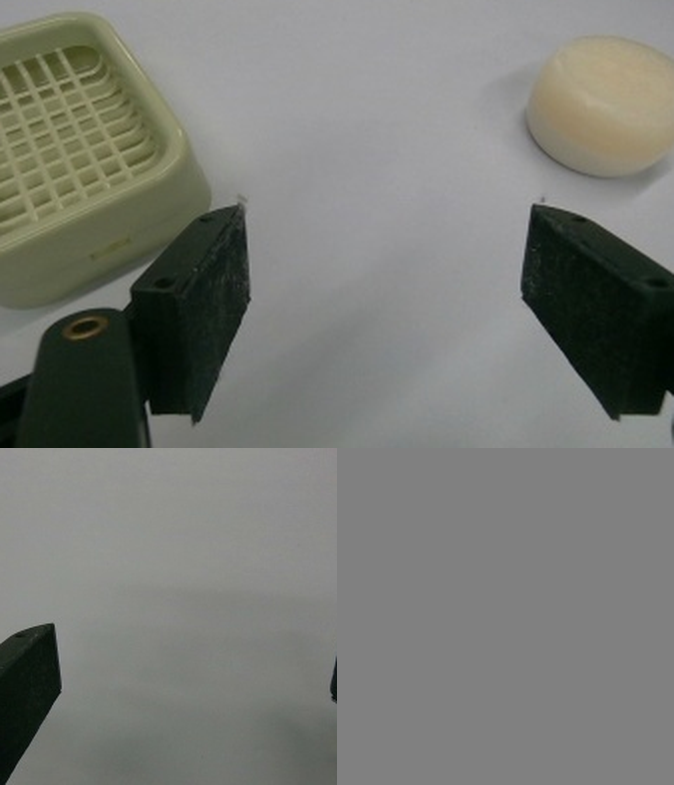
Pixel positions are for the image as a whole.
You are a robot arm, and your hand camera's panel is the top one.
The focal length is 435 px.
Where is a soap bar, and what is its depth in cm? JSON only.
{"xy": [612, 104], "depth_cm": 17.8}
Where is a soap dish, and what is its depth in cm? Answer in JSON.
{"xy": [47, 150], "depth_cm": 17.3}
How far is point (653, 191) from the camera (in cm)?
19.5
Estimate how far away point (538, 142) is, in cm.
20.4
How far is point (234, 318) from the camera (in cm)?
9.1
